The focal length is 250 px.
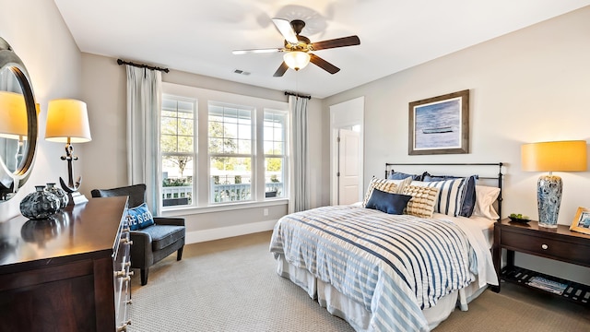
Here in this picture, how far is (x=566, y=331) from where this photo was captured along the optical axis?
6.35 ft

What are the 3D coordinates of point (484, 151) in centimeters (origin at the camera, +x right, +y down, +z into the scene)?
(225, -17, 303)

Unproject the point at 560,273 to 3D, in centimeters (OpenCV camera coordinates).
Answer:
(263, 106, 252)

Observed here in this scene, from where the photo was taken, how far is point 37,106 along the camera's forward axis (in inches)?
65.4

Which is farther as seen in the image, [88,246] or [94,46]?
[94,46]

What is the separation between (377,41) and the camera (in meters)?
2.96

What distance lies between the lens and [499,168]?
2.91 meters

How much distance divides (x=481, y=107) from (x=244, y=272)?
11.3 ft

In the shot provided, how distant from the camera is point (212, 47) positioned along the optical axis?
315cm

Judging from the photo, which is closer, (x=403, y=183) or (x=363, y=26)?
(x=363, y=26)

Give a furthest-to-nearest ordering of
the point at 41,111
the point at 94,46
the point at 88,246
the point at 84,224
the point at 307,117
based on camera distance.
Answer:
the point at 307,117, the point at 94,46, the point at 41,111, the point at 84,224, the point at 88,246

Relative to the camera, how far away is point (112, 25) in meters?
2.66

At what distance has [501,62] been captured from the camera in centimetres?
288

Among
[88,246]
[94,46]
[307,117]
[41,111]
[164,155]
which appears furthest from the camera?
[307,117]

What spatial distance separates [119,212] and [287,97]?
3.94 m

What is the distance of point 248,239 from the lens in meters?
4.27

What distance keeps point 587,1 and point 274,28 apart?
9.34 feet

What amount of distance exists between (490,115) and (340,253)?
250 cm

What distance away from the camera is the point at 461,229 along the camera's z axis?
2.32 meters

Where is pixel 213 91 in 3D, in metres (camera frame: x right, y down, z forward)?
(-1.35, -1.22, 4.21)

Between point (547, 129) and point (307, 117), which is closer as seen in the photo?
point (547, 129)

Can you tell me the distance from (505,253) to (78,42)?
5.49 meters

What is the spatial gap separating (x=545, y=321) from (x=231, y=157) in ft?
13.8
